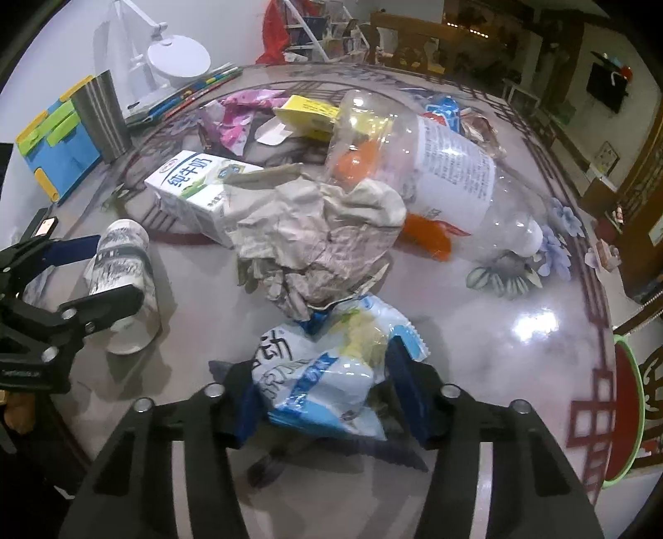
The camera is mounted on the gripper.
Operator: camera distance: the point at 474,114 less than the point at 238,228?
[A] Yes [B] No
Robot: [B] No
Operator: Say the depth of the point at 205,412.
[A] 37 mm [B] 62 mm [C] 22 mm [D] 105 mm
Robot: [B] 62 mm
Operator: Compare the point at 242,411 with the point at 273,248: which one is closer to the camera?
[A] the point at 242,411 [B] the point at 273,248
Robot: [A] the point at 242,411
